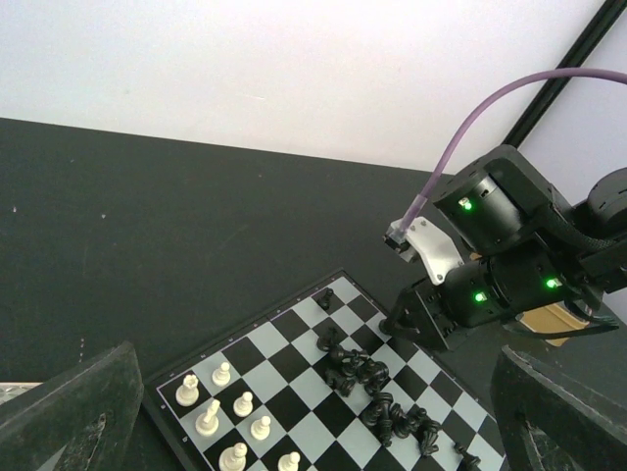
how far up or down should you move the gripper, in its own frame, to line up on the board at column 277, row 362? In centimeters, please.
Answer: You'd move 19.6 cm down.
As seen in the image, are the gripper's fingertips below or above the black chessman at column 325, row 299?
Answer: In the image, the gripper's fingertips are below the black chessman at column 325, row 299.
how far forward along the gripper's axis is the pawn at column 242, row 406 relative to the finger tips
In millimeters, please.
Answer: Approx. 154 mm.
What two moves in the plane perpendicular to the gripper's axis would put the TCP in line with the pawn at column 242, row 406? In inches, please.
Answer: Move the gripper 2.5 in left and 7.6 in down.
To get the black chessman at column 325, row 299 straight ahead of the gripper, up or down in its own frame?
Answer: Move down.
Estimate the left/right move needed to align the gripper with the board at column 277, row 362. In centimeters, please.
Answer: Something like 4.0 cm left.
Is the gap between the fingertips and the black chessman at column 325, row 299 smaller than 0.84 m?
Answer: Yes.
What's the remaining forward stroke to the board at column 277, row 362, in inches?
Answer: That'd be 8.2 in.
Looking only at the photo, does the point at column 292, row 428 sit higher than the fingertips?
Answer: No.
